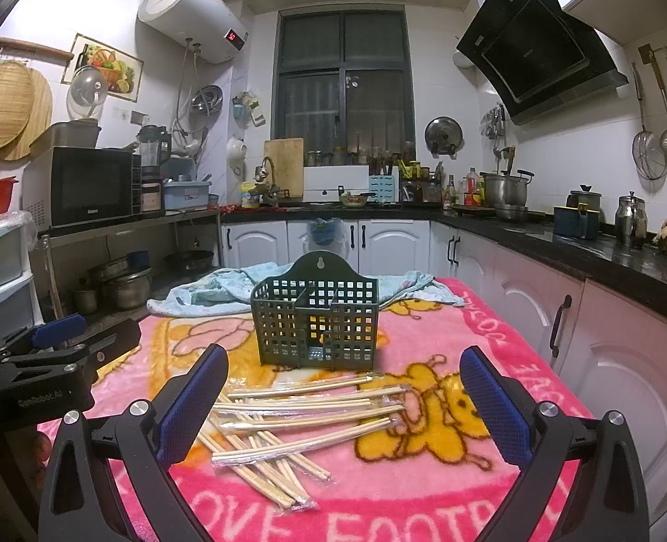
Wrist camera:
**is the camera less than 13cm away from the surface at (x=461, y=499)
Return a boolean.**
False

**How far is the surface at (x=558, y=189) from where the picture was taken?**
I'd say 100.3cm.

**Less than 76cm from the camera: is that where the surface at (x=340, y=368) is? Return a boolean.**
True

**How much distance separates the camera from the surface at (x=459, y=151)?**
Maybe 187.7cm.

